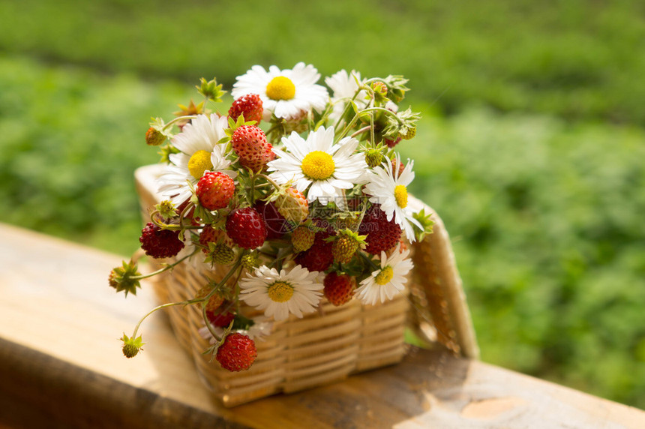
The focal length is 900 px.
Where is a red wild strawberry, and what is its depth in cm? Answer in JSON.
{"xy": [379, 231], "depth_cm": 36.6}
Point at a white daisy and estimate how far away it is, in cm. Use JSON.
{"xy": [319, 165], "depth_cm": 35.2}
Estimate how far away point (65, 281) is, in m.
0.548
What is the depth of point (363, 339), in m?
0.448
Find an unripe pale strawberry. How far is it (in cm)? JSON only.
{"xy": [252, 147], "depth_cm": 34.8}
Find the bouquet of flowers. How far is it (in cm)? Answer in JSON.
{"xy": [282, 202], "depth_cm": 34.8}
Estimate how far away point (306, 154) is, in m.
0.355
